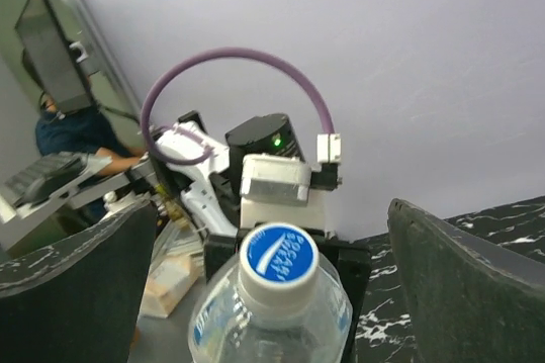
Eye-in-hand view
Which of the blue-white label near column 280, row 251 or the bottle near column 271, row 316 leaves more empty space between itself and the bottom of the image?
the blue-white label

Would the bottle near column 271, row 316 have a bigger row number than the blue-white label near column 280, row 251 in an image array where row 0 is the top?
yes

